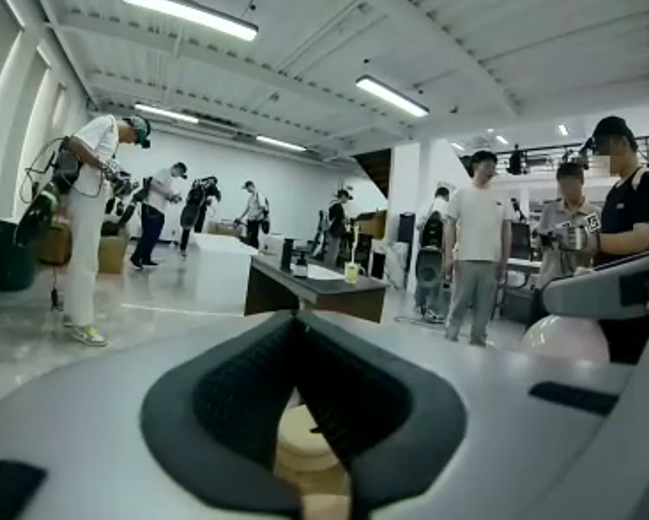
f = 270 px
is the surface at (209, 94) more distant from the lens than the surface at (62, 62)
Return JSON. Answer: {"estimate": true}
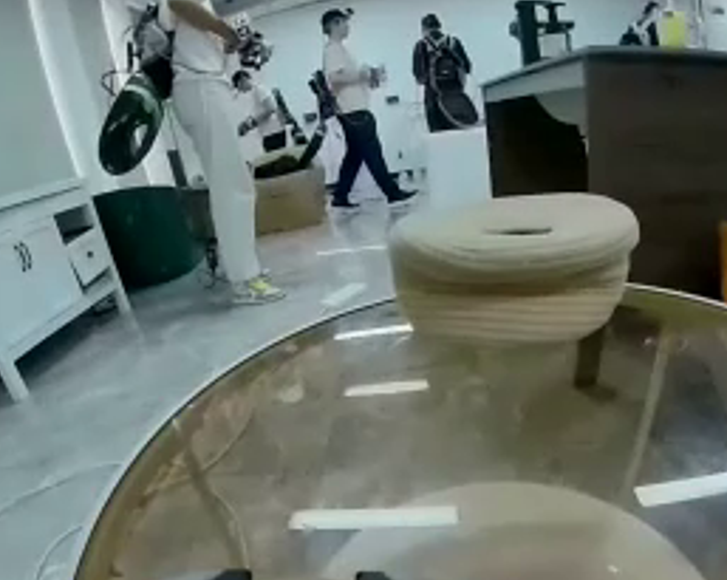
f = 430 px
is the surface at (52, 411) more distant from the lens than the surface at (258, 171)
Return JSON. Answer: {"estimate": false}
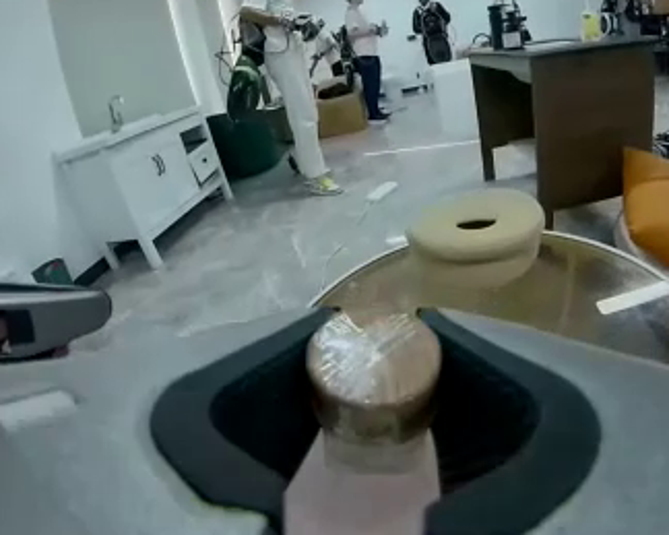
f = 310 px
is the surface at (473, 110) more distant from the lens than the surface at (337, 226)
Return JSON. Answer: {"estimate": true}
